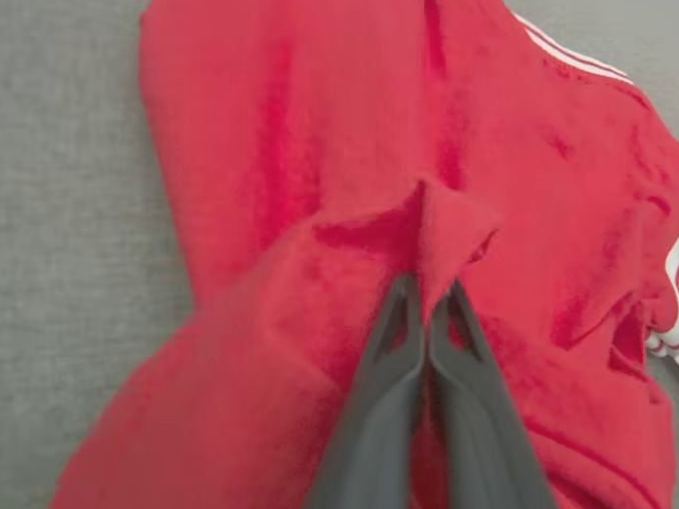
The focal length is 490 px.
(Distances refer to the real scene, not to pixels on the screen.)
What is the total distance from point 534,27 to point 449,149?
144mm

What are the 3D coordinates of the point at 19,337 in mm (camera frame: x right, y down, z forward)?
(-78, 21, 137)

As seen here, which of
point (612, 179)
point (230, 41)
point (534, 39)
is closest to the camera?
point (230, 41)

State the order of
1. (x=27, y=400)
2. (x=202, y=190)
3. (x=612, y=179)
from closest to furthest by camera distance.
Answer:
(x=27, y=400), (x=202, y=190), (x=612, y=179)

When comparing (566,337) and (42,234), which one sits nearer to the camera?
(42,234)

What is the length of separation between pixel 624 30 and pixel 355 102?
0.287 m

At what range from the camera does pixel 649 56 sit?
13.01 inches

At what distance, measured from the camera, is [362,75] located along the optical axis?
18.3cm

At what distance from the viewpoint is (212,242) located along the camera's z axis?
0.148m

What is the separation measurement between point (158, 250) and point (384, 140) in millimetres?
78

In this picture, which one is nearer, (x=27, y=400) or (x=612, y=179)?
(x=27, y=400)

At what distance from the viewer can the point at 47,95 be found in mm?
167

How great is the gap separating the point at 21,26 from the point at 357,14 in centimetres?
11.3

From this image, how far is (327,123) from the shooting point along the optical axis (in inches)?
6.72

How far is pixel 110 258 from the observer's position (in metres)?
0.151

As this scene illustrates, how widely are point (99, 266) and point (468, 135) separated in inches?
5.46

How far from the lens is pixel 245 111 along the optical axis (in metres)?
0.170

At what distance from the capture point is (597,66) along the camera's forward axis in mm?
276

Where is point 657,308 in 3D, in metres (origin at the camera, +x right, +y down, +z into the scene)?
(0.139, 0.024, 0.196)

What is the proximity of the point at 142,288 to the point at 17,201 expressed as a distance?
0.040 m

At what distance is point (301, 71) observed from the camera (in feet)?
0.591

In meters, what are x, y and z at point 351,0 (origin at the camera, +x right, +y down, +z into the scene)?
(0.005, -0.104, 0.203)

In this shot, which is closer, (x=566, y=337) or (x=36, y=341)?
(x=36, y=341)
